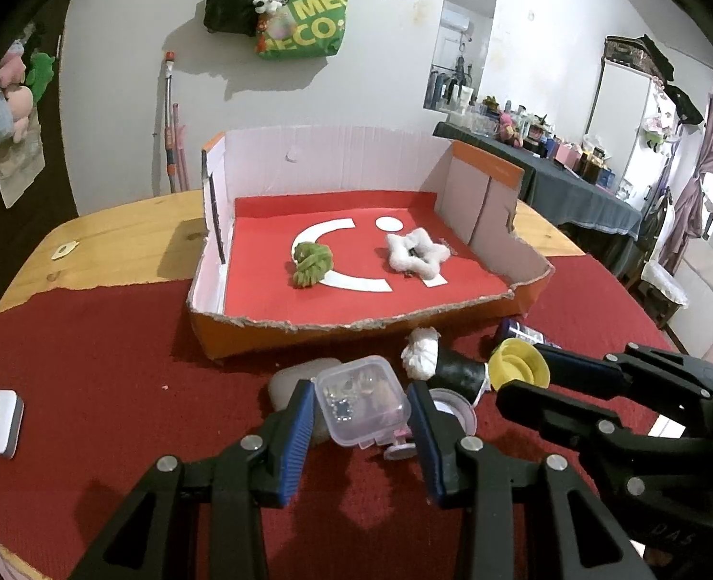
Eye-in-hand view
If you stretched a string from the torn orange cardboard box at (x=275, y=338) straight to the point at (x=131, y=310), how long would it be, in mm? It comes to 157 millimeters.
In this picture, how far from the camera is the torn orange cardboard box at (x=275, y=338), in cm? I'd say 16.2 centimeters.
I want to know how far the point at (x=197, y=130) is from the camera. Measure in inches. Estimated at 39.1 inches.
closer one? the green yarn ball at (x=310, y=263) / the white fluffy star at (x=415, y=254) I'd say the green yarn ball.
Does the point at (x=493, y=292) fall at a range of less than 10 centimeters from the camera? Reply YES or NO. NO
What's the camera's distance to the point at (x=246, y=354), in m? 0.186 meters.
